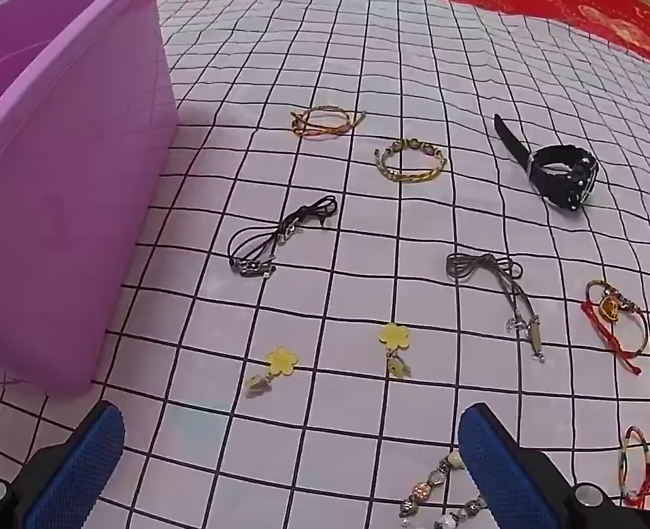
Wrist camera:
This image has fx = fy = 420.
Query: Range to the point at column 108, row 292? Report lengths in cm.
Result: 27.0
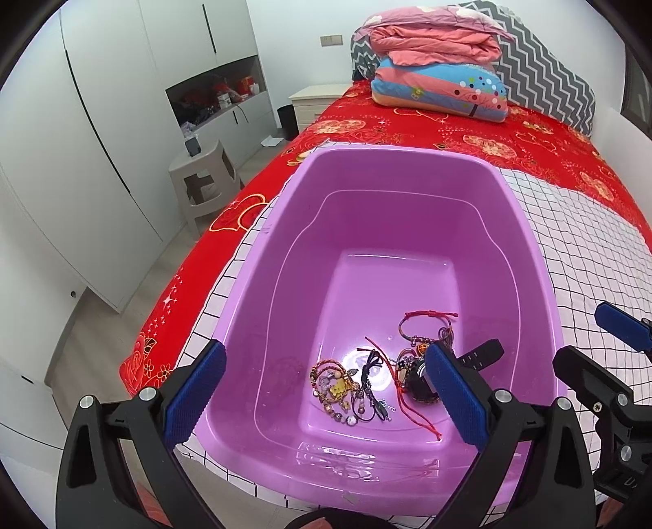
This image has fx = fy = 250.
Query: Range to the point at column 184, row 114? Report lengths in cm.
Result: 130.5
